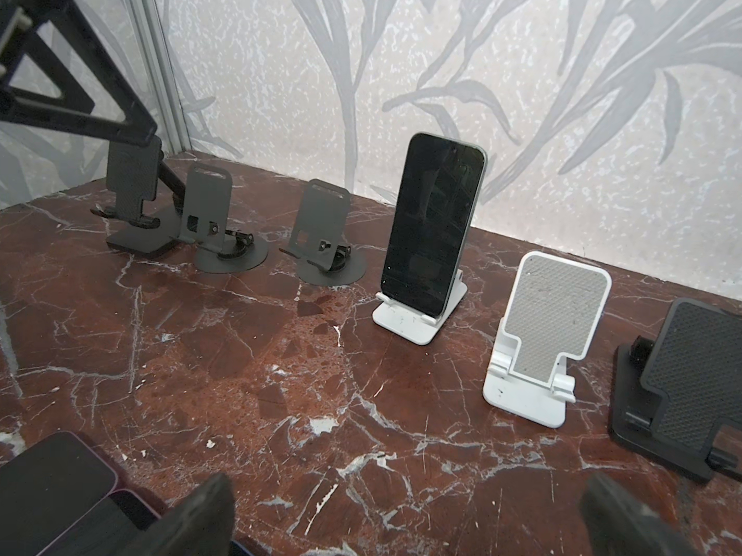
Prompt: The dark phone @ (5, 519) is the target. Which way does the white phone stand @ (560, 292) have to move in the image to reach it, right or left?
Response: left

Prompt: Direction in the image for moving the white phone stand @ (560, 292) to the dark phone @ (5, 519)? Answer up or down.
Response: down

